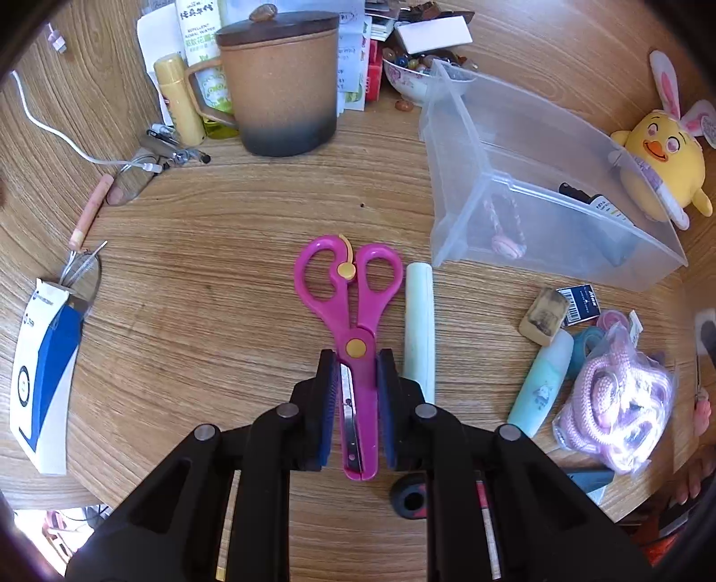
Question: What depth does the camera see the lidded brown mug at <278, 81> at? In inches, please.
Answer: Approx. 5.4 inches.

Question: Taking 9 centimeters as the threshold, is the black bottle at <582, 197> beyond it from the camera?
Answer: Yes.

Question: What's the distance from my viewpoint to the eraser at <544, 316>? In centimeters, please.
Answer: Approx. 13.9 centimeters.

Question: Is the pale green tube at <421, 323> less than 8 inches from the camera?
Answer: Yes.

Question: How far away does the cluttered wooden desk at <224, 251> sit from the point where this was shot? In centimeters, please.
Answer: Approx. 16.2 centimeters.

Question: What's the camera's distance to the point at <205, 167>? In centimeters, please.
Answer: Approx. 19.7 centimeters.

